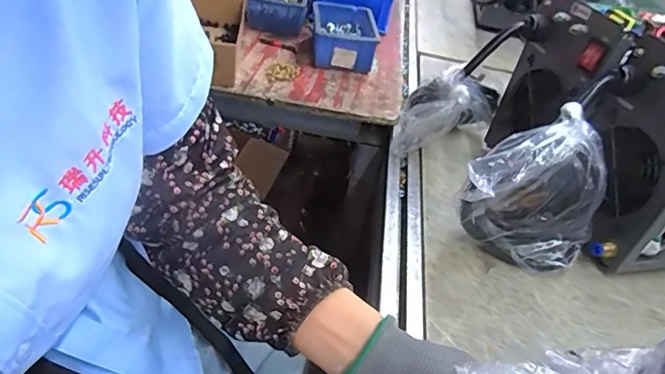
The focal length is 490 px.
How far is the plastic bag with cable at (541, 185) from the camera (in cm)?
46.3
